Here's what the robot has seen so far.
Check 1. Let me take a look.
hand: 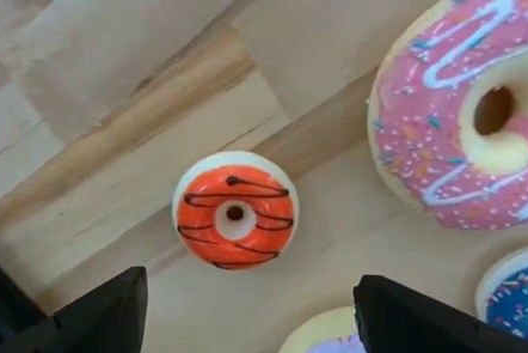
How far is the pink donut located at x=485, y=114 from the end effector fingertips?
4.2 inches
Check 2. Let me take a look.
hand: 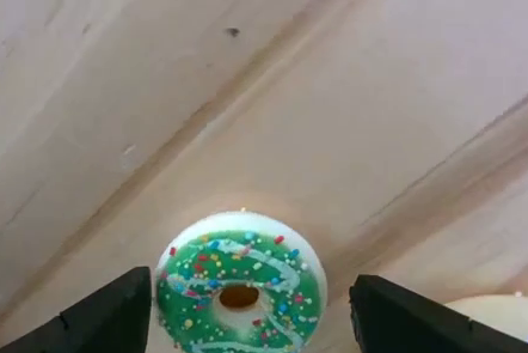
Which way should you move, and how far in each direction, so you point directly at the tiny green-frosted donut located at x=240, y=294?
Left by 0.1 inches, then down by 0.3 inches
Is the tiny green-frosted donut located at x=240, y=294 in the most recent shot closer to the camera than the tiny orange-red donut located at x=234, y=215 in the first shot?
Yes
